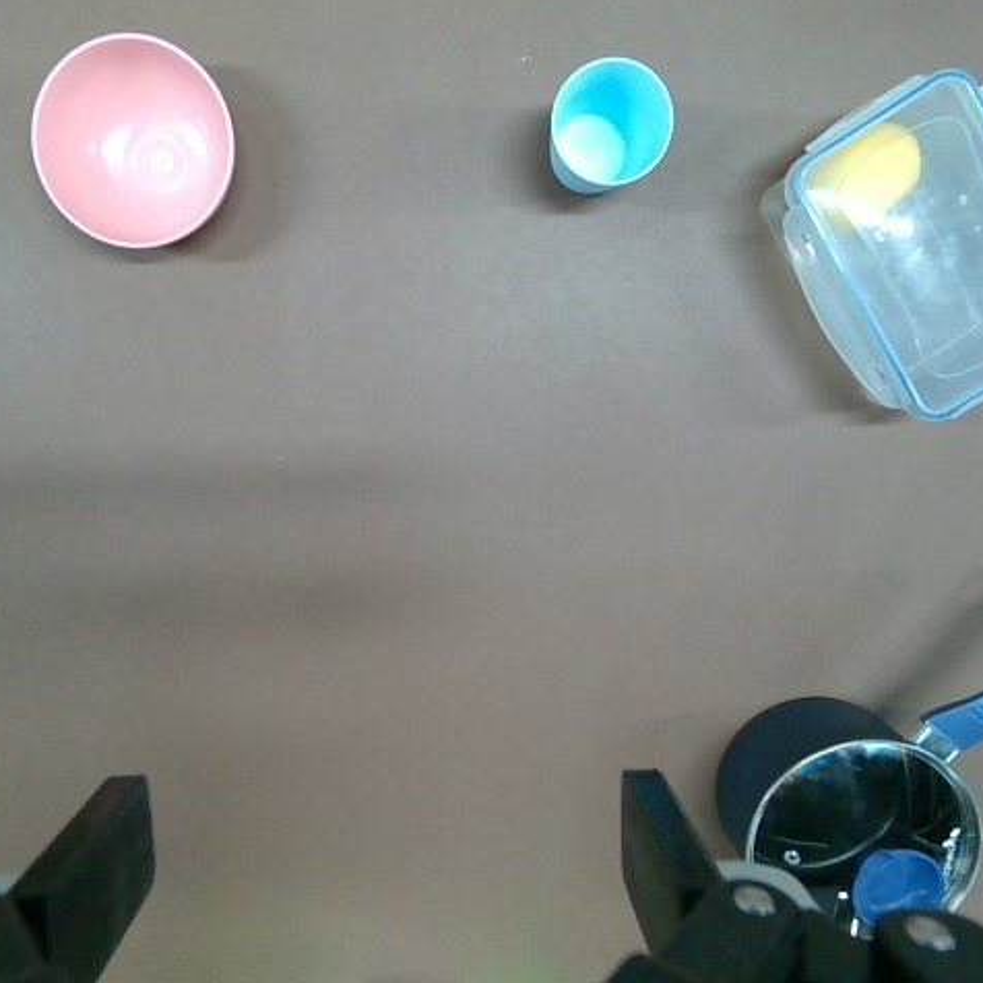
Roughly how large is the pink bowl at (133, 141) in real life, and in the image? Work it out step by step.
Physical size ≈ 13.8 cm
Opposite edges: (133, 34), (133, 246)
Size in pixels = 246 - 34 = 212 px
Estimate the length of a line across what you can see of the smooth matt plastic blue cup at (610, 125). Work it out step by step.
Physical size ≈ 8.2 cm
Opposite edges: (552, 125), (672, 125)
Size in pixels = 672 - 552 = 120 px
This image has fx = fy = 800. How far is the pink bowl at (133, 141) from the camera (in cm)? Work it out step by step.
Depth = focal length · physical size / size in pixels = 800 · 13.8 / 212 = 52.1 cm
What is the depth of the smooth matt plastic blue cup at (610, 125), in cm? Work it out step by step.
Depth = focal length · physical size / size in pixels = 800 · 8.2 / 120 = 54.7 cm
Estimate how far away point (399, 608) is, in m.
0.636
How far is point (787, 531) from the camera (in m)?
0.624
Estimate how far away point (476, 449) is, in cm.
61.4
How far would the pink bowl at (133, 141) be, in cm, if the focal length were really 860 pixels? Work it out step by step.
Depth = focal length · physical size / size in pixels = 860 · 13.8 / 212 = 56.0 cm
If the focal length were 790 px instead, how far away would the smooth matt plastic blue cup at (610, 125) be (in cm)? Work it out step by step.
Depth = focal length · physical size / size in pixels = 790 · 8.2 / 120 = 54.0 cm
